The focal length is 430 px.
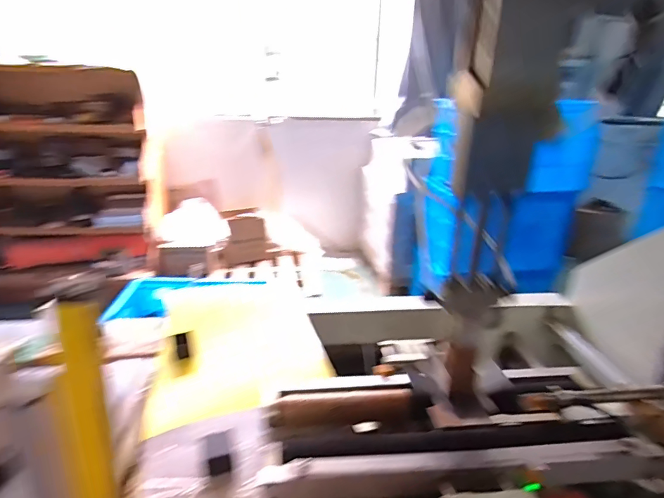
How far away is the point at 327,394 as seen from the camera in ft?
2.325

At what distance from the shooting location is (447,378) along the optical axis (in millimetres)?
641

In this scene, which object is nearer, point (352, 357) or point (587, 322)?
point (352, 357)

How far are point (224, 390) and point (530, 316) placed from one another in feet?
2.483

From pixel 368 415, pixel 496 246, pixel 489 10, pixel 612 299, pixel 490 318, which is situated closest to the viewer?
pixel 489 10

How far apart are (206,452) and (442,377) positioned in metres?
0.362

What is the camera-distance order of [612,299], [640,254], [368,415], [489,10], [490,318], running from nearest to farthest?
[489,10], [368,415], [640,254], [612,299], [490,318]

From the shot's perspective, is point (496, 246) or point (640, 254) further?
point (640, 254)

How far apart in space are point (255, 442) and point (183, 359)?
1.041 ft

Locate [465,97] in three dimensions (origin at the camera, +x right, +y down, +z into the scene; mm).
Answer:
(151, -173, 502)

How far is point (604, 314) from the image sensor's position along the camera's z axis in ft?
3.519

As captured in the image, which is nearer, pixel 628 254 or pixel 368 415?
pixel 368 415

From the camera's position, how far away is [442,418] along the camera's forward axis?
0.648 m

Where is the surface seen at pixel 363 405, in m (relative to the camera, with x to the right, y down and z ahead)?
(0.048, 0.248, 0.688)

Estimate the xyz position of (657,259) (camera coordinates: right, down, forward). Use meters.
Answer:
(0.645, 0.021, 0.883)

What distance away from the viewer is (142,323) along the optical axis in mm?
1463

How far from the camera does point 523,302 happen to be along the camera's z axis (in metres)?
1.146

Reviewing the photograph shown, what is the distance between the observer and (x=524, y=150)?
51.3 cm

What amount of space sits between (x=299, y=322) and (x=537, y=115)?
65.7cm

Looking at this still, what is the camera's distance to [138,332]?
143.4cm

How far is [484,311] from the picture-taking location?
1186 millimetres

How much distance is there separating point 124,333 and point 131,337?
0.026m

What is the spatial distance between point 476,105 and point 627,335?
2.707 ft
